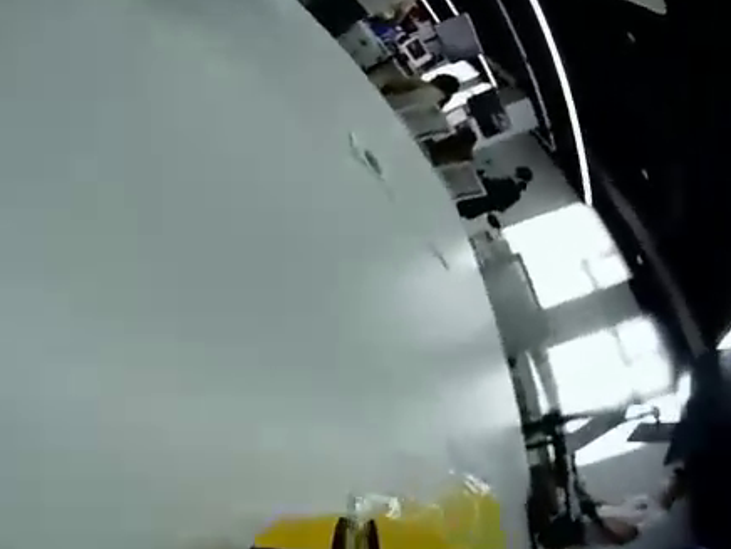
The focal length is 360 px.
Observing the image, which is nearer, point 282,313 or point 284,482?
point 284,482

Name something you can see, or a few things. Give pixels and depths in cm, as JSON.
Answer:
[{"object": "yellow block", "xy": [468, 521], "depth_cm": 19.8}]

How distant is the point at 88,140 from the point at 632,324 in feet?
17.453

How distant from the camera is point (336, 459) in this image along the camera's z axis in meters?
0.165

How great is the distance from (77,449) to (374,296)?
0.242 metres

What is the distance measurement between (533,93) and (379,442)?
21.981 feet

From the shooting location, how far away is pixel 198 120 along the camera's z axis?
0.185 metres

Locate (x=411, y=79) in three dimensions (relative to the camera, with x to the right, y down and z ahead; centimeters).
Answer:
(35.9, -156.2, 249.2)

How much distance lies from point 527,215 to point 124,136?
19.773 feet

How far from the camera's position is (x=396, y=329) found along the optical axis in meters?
0.304

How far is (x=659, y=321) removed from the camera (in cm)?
359.3

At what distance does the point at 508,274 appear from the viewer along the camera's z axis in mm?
1592

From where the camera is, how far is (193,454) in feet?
0.334

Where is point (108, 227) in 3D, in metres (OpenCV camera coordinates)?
(-0.097, -0.024, 0.110)

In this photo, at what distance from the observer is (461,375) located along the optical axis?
0.435m

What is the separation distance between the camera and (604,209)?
14.680 ft

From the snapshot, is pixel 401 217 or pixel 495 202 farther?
pixel 495 202

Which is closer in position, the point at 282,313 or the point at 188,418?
the point at 188,418
